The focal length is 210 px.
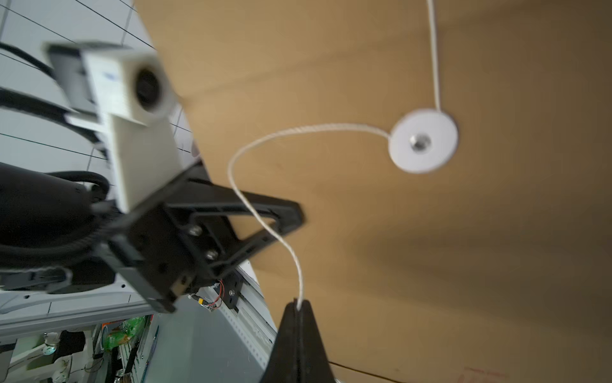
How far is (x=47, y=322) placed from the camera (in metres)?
0.549

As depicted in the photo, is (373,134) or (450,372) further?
(450,372)

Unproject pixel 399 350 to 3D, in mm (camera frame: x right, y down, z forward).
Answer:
(79, 115, 166)

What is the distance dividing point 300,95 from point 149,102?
0.079 metres

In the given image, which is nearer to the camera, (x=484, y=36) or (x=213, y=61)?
(x=484, y=36)

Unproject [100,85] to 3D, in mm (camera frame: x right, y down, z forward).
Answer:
(-95, -48, 103)

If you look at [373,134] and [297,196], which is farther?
[297,196]

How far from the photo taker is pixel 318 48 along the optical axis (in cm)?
8.5

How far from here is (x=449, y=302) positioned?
0.129m

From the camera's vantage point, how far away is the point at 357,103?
3.61 inches

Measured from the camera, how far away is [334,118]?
0.320 feet

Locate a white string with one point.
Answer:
(276, 135)

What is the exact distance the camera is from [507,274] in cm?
10.7

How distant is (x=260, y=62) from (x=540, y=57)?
0.316 feet

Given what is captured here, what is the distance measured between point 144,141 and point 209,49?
0.071 metres

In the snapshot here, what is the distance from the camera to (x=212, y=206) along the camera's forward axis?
12.8cm

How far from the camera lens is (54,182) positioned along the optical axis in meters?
0.142

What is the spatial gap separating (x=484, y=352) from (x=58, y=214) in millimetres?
287
